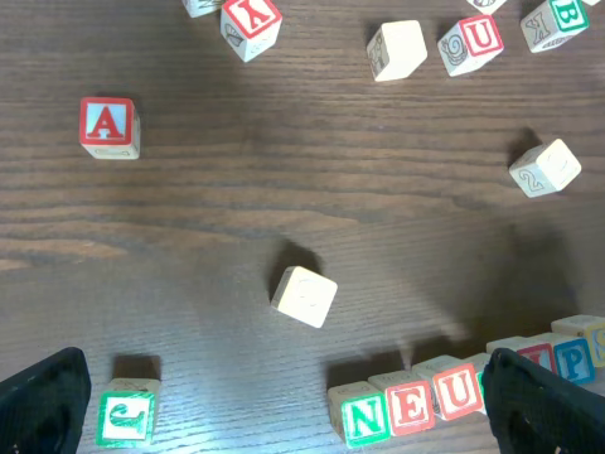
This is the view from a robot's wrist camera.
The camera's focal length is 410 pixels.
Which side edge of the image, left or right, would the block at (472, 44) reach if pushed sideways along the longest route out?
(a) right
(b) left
b
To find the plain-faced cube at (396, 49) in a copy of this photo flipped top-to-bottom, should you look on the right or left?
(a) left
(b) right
b
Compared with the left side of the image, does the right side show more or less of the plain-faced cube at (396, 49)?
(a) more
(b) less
a
